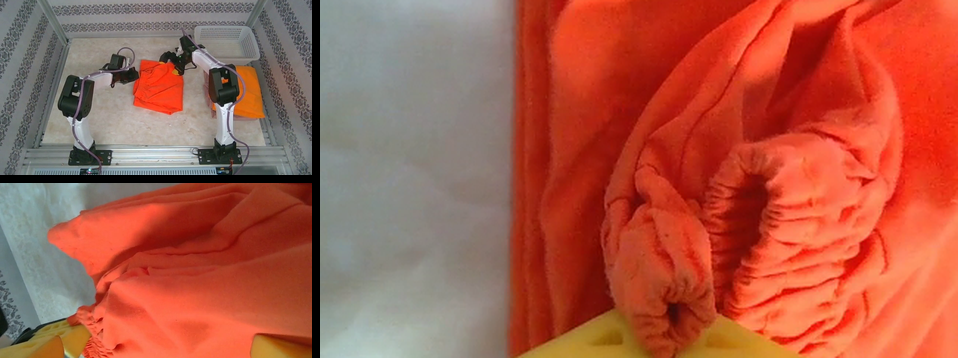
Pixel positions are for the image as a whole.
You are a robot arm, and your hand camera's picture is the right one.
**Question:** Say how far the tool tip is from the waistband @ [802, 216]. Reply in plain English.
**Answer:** The waistband @ [802, 216] is located 32 millimeters from the end effector's fingertips.

